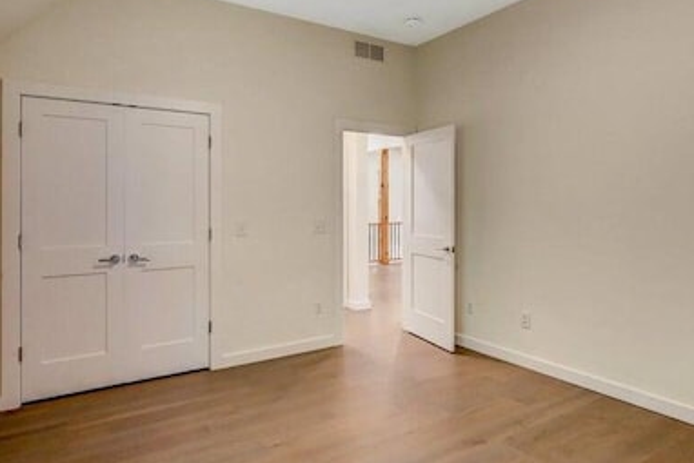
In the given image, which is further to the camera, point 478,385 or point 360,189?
point 360,189

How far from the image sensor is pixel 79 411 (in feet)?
10.6

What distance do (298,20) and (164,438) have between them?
10.9 ft

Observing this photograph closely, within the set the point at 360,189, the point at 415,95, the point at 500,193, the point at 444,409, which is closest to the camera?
the point at 444,409

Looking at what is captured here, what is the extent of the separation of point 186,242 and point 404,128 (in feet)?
7.75

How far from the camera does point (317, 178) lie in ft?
14.1

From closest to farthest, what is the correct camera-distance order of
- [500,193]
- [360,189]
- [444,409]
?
[444,409], [500,193], [360,189]

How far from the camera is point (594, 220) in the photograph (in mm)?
3263

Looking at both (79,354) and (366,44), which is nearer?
(79,354)

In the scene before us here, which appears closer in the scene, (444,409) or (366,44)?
(444,409)

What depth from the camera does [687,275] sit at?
2788 millimetres

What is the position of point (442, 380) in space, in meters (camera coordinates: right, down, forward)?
(0.73, 1.10, 3.63)

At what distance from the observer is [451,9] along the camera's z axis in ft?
12.7

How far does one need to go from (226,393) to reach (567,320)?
2520 mm

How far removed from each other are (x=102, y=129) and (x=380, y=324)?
3.32 m

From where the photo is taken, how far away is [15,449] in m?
2.76

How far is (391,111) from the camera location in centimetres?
468

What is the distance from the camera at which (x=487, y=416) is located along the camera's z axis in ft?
9.86

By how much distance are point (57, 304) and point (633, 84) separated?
13.5ft

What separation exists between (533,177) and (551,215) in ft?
1.11

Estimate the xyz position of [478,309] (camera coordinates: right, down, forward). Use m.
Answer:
(1.20, 0.68, 4.26)

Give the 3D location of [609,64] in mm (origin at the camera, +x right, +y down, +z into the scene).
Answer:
(1810, -1152, 3086)

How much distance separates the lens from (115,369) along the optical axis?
11.9 ft
